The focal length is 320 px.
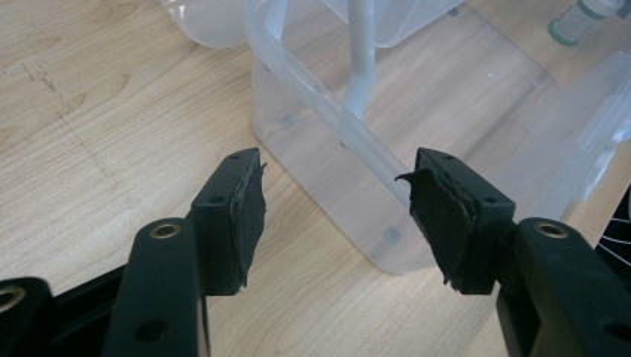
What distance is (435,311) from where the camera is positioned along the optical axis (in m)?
0.22

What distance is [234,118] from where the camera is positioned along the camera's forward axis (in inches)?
9.92

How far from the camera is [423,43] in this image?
328 mm

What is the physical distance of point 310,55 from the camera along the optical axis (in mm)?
292

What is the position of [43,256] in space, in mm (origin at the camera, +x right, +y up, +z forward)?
(-161, -46, 189)

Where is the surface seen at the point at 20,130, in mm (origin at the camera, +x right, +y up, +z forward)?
(-199, 33, 216)

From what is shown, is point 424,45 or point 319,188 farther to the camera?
point 424,45

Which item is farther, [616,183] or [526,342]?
[616,183]

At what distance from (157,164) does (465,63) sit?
304 mm

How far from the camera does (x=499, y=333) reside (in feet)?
0.74

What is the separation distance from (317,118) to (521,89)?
10.75 inches

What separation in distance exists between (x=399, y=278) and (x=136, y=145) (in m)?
0.21

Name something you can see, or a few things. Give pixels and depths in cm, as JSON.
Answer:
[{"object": "bottle", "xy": [579, 17], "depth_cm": 37.6}]

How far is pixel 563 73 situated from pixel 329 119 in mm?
352

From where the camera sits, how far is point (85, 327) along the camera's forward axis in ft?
0.21

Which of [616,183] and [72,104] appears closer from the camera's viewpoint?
[72,104]

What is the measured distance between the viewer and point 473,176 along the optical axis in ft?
0.30

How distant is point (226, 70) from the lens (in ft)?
0.88
